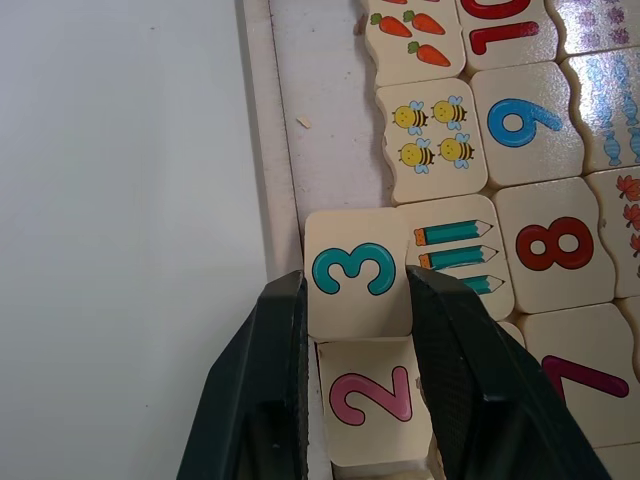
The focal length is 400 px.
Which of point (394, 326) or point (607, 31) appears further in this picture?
point (607, 31)

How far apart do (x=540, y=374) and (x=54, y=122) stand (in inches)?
6.00

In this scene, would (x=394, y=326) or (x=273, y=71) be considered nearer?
(x=394, y=326)

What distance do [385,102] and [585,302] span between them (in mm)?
79

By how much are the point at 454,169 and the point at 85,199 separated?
0.114 m

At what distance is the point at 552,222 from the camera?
0.110 metres

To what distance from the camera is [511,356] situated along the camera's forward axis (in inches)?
2.56

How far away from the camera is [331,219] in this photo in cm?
10.2

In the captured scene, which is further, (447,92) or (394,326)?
(447,92)

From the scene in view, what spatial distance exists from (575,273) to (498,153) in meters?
0.039

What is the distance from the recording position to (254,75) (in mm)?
125

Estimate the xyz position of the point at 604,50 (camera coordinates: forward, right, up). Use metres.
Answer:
(0.117, 0.086, 0.057)

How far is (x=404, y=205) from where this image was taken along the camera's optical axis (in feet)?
0.370

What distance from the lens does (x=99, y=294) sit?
0.120 meters

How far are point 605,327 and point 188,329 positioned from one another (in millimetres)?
117

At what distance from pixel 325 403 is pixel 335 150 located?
0.239 ft

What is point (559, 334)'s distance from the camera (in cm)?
10.5

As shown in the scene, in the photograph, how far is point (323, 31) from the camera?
4.96 inches

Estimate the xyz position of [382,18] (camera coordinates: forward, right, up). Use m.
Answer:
(0.121, 0.020, 0.069)

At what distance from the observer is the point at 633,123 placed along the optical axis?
0.113 metres

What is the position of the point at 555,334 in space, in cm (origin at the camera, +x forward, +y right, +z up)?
(10.6, 6.4, -2.6)
